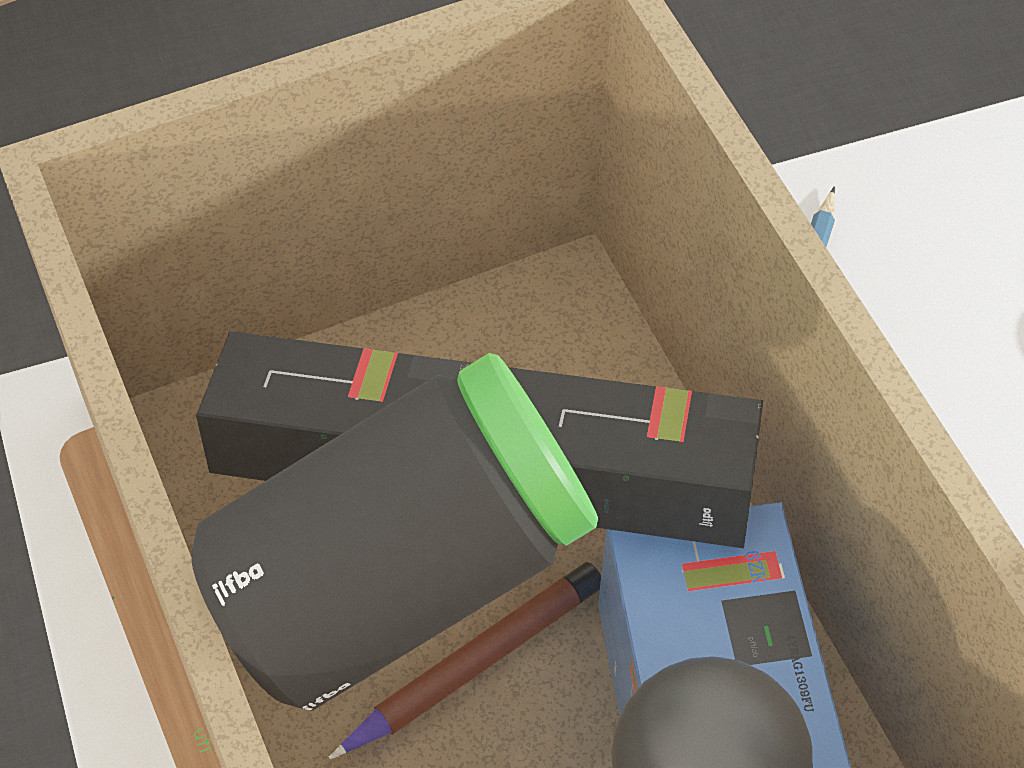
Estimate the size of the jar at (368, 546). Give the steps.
Physical size ≈ 12.0 cm
Edge pixels: (223, 636), (551, 434)
Size in the image = √((551 − 223)² + (636 − 434)²) = 385 px
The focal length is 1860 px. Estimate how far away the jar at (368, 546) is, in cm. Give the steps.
Distance from the camera = focal length × physical size ÷ size in the image = 1860 × 12.0 ÷ 385 = 58.0 cm
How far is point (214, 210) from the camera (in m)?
0.747
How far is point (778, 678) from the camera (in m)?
0.677
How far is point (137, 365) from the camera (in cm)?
80.9
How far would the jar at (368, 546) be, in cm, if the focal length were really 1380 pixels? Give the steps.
Distance from the camera = focal length × physical size ÷ size in the image = 1380 × 12.0 ÷ 385 = 43.0 cm
